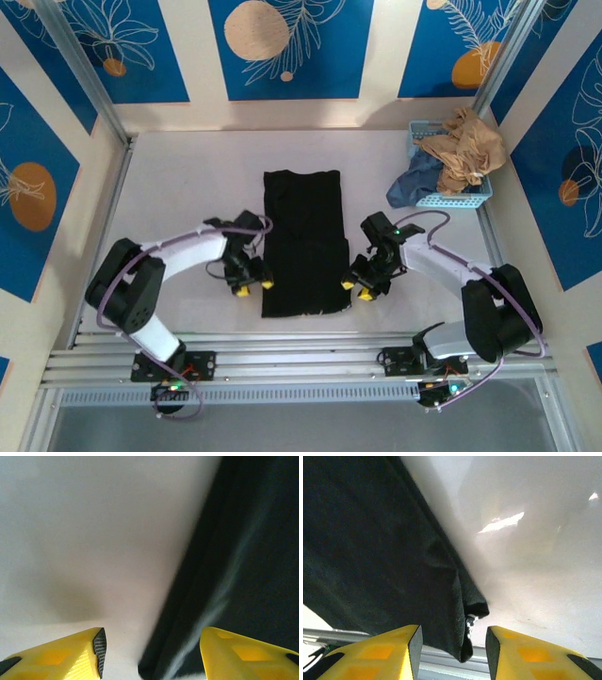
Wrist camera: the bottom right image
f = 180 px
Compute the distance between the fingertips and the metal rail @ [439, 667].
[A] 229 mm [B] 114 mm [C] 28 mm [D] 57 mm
[A] 229 mm
